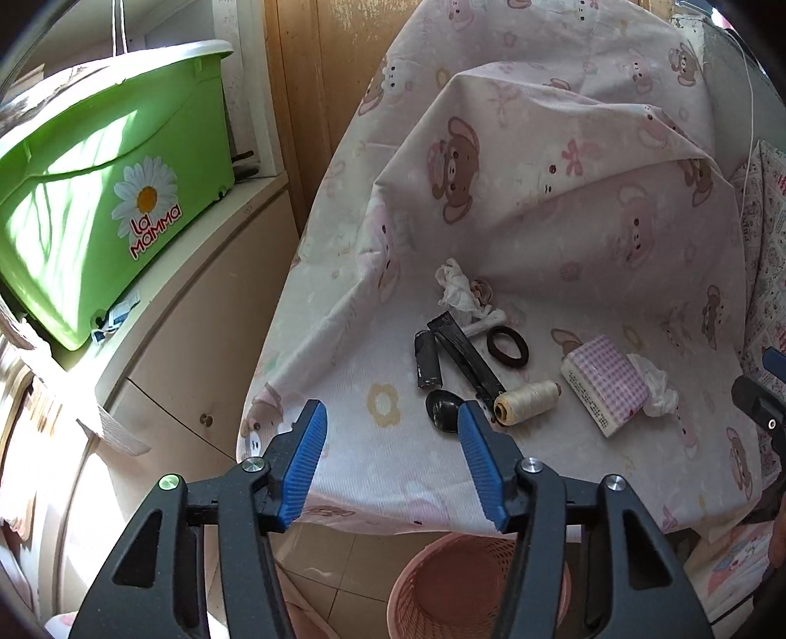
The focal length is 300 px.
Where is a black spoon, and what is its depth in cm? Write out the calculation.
Position in the image: (442, 410)
Edges: (438, 429), (447, 390)
Apparent span = √((447 - 438)² + (429 - 390)²) = 40 px
True span ≈ 2.8 cm
Distance = focal length · true span / apparent span = 300 · 2.8 / 40 = 21.0 cm
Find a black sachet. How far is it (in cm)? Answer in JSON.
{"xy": [467, 358], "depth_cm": 22.1}
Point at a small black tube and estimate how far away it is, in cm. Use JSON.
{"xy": [427, 366], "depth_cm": 22.1}
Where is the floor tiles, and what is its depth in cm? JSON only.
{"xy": [343, 565], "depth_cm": 43.9}
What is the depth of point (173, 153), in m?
0.272
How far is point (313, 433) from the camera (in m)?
0.101
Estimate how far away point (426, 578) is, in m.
0.413
